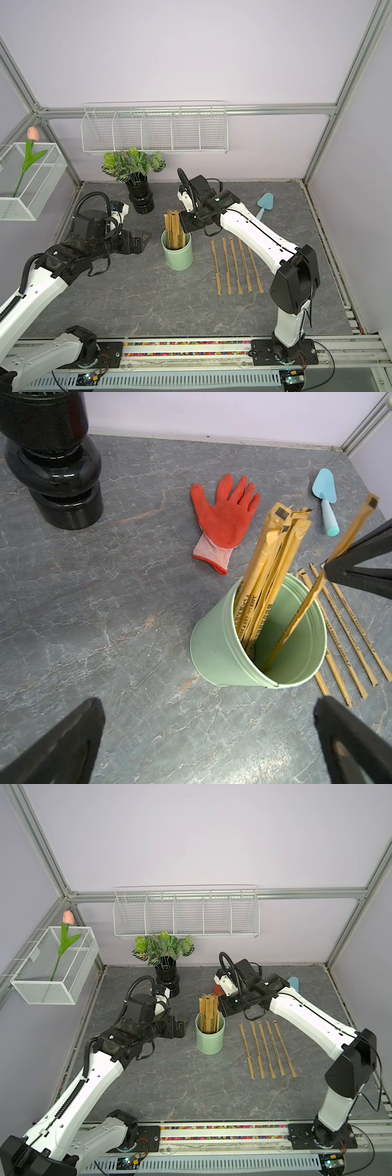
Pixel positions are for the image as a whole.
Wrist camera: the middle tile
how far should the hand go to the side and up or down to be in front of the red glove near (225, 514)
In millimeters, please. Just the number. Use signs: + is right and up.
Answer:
(39, 9)
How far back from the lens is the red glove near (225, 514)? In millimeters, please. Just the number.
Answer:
431
